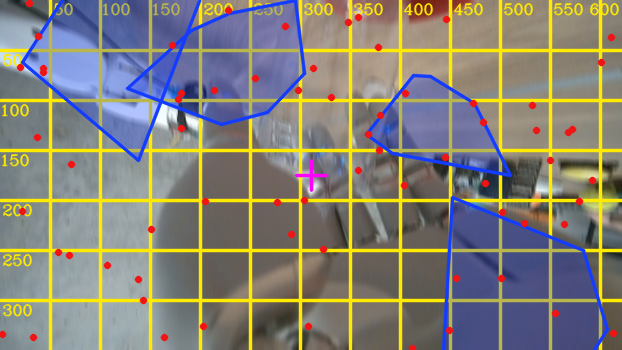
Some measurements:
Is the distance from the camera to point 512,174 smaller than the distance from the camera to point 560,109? nope
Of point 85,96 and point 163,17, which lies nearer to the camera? point 163,17
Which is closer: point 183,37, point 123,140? point 183,37
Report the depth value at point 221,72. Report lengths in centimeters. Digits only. 53.7
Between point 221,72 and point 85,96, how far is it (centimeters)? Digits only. 40.7
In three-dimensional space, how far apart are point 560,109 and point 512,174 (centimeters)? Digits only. 38.2
